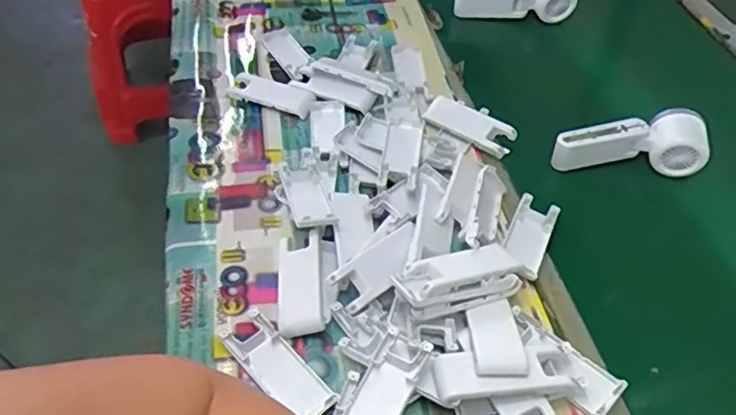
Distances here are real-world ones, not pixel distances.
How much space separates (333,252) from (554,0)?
1.732 ft

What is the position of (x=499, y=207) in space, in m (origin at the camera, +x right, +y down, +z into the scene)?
(0.132, 0.000, 0.610)

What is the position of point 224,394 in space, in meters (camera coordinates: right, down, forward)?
(-0.079, 0.102, 0.332)

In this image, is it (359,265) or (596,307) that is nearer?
(359,265)

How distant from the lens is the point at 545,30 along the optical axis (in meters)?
0.924

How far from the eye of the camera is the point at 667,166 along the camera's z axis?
66.3cm

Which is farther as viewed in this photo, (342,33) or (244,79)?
(342,33)

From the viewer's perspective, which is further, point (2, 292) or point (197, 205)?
point (2, 292)

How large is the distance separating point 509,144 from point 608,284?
0.603 feet

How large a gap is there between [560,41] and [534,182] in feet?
1.177

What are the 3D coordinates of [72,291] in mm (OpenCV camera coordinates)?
(-780, 220, 1600)

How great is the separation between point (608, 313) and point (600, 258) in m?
0.061

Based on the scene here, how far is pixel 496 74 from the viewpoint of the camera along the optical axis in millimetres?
945

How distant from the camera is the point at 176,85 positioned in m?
0.730

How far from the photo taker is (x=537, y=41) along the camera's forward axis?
927 mm

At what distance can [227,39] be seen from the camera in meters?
0.764

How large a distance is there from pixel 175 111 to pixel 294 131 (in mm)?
146

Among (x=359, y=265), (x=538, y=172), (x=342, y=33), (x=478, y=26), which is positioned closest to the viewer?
(x=359, y=265)

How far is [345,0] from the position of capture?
88.3 cm

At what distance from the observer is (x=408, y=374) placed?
18.16 inches

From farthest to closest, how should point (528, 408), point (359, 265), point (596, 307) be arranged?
point (596, 307) → point (359, 265) → point (528, 408)

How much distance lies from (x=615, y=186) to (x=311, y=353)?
0.390m

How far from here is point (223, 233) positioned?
0.577m
